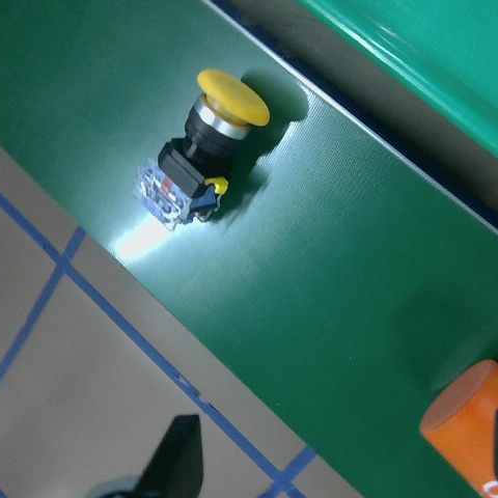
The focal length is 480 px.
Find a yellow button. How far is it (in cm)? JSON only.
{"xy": [222, 88], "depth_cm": 22.5}
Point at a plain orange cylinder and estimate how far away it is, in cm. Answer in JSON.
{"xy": [458, 422], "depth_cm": 20.9}
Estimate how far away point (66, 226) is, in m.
0.394
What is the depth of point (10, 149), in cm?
31.1
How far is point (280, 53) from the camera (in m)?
0.313
